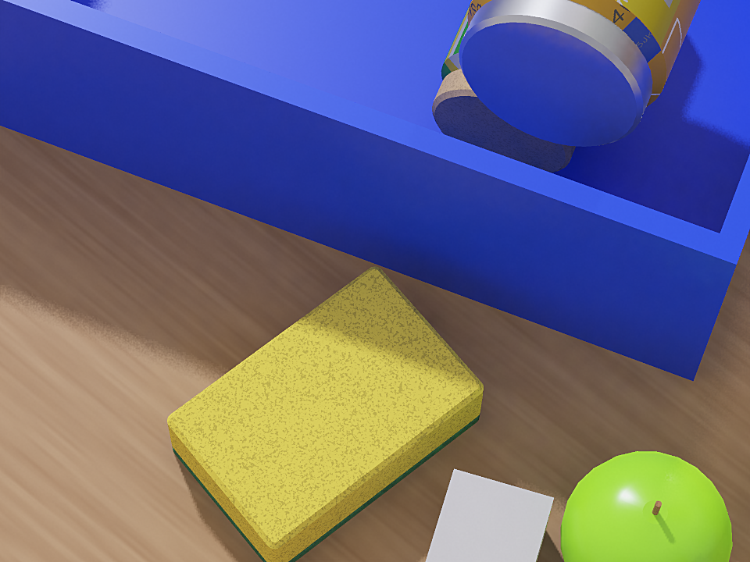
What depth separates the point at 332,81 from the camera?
3.431 ft

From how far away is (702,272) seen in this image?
0.900 meters

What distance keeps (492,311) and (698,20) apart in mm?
170

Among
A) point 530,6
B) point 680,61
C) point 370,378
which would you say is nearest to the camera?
point 530,6

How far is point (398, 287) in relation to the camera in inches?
39.73

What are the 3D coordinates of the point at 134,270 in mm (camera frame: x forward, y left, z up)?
(1011, 103, 5)

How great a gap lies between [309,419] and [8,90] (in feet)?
0.643

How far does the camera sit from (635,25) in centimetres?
89.0

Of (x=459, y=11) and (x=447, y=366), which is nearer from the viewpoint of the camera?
(x=447, y=366)

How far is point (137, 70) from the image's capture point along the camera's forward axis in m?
0.935

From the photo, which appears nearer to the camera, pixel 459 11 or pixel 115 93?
pixel 115 93

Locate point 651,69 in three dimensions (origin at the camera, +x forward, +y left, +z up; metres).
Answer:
(0.904, -0.106, 0.081)

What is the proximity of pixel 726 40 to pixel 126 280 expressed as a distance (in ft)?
0.946

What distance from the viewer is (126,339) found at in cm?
99.8

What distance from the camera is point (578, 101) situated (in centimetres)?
91.1

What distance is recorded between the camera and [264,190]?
990 mm

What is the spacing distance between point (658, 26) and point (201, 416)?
0.781 ft
